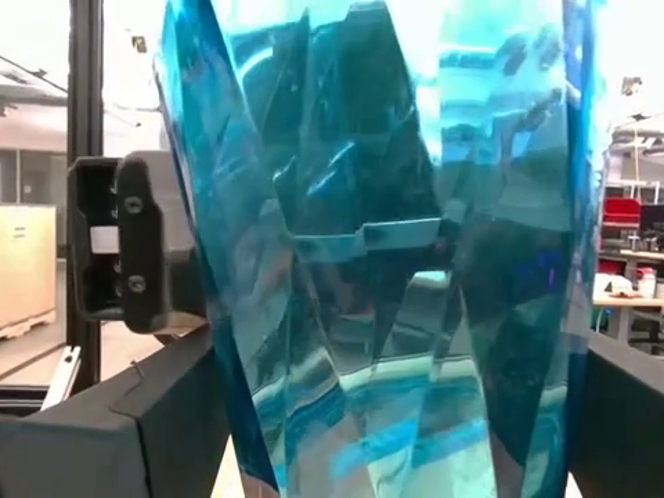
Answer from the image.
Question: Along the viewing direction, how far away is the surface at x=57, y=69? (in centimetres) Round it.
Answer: 434 centimetres

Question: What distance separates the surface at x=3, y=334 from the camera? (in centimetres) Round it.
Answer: 354 centimetres

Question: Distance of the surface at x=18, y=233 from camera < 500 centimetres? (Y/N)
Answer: Y

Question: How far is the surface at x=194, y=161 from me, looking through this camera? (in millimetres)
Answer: 70 millimetres

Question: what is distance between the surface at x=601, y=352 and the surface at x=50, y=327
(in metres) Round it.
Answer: 4.71 metres

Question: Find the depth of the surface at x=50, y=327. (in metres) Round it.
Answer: 3.98 metres

